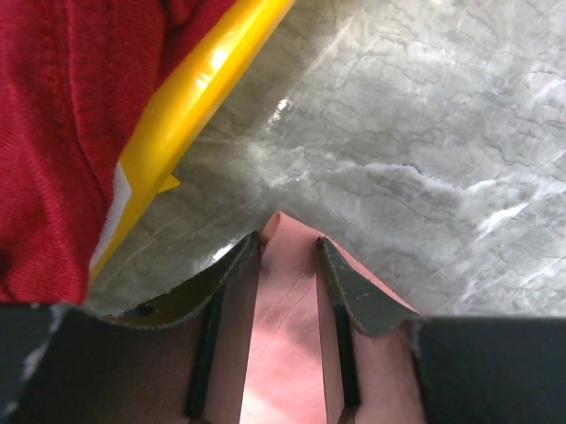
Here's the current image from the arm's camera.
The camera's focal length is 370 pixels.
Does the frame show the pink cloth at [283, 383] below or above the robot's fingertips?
Below.
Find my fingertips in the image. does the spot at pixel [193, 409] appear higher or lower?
Lower.
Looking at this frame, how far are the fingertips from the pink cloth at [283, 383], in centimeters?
6.4 cm.
